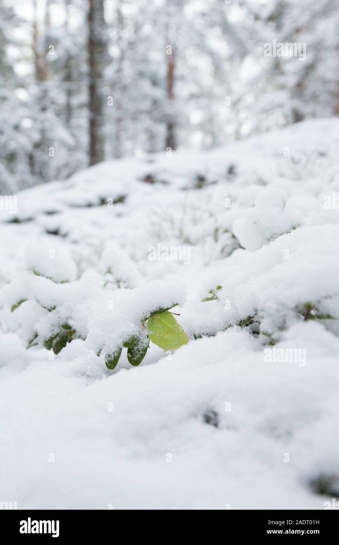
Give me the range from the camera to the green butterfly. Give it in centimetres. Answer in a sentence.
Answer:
It's roughly 28.4 centimeters from the lens.
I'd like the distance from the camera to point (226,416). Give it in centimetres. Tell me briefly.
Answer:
Approximately 22.5 centimeters.
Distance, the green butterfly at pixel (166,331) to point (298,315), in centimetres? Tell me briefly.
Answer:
About 9.0 centimeters.
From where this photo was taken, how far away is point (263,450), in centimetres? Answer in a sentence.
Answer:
The depth is 20.7 centimeters.
